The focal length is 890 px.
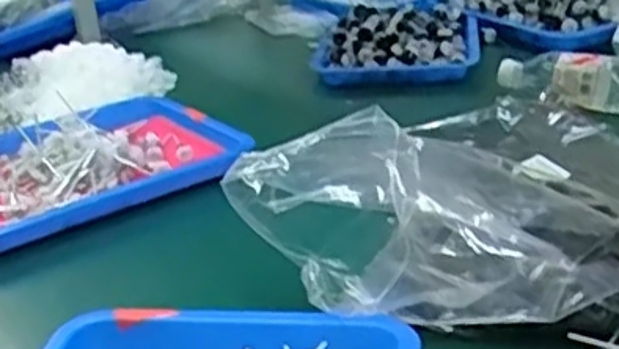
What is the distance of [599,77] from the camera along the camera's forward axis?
42.06 inches

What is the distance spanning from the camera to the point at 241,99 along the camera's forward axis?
130.6 centimetres

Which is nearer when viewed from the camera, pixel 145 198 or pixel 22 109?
pixel 145 198

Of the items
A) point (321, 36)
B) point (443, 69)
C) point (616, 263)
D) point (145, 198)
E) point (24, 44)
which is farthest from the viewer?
point (24, 44)

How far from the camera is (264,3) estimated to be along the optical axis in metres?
1.84

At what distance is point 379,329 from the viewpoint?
627 mm

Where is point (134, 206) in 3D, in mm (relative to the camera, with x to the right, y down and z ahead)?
(-181, 33, 915)

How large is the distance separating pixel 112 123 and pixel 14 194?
196 millimetres

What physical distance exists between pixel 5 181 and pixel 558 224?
0.64 meters

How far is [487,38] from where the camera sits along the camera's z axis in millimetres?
1383

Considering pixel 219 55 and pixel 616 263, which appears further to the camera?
pixel 219 55

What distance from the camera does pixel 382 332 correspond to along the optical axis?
2.055 feet

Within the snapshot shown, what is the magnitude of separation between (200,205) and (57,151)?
0.661 ft

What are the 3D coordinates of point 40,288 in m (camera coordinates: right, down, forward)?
(-0.260, 0.110, 0.849)

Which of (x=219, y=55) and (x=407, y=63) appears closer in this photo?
(x=407, y=63)

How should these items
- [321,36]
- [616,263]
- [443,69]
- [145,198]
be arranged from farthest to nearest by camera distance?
1. [321,36]
2. [443,69]
3. [145,198]
4. [616,263]

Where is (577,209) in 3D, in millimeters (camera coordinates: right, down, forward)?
(196, 26, 660)

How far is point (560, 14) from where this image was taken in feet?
4.53

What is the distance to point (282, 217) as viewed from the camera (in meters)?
0.69

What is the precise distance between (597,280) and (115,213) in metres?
0.50

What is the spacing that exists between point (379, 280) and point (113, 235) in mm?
404

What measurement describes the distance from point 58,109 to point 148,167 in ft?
0.58

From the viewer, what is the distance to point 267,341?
2.117ft
